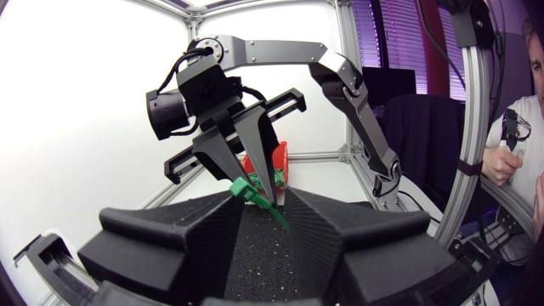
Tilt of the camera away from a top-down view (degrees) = 73
